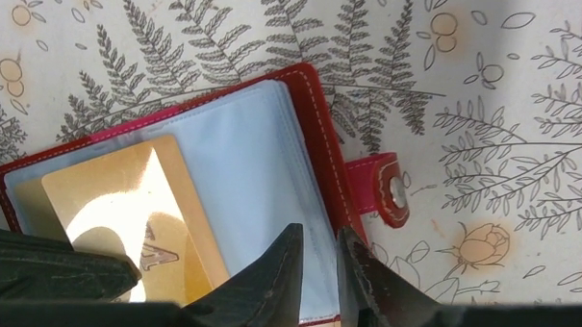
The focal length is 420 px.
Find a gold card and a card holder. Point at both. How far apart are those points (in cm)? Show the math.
Gold card: at (123, 197), depth ≈ 16.6 cm
Card holder: at (253, 133), depth ≈ 15.6 cm
Offset in the image plane ≈ 5.9 cm
Depth offset = 16.6 - 15.6 = 1.0 cm
Distance = sqrt(offset in the image plane^2 + depth offset^2) = sqrt(5.9^2 + 1.0^2) = 6.0 cm
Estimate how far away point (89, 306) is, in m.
0.034
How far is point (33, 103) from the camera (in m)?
0.181
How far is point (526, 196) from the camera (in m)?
0.154
